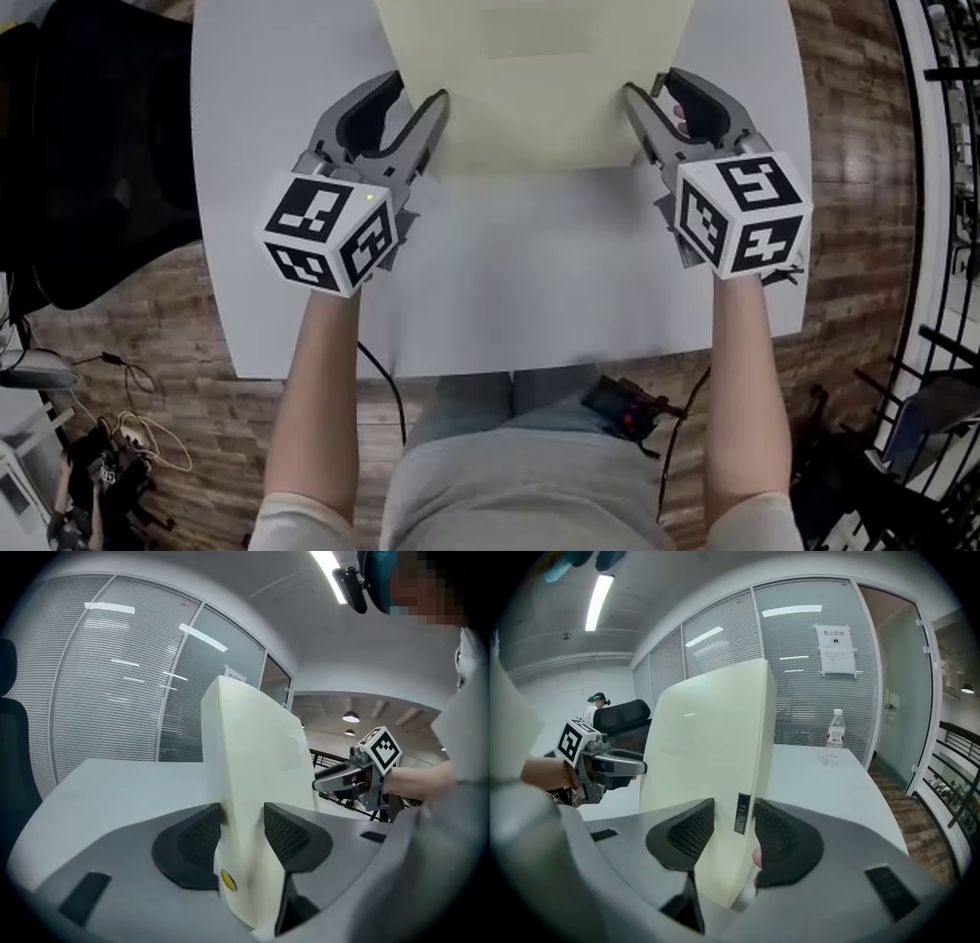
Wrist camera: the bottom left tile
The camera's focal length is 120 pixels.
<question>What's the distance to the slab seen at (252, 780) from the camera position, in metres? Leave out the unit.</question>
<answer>0.11</answer>
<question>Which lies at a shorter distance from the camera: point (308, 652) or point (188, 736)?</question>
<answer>point (188, 736)</answer>
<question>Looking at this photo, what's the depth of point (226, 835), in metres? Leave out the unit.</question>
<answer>0.10</answer>
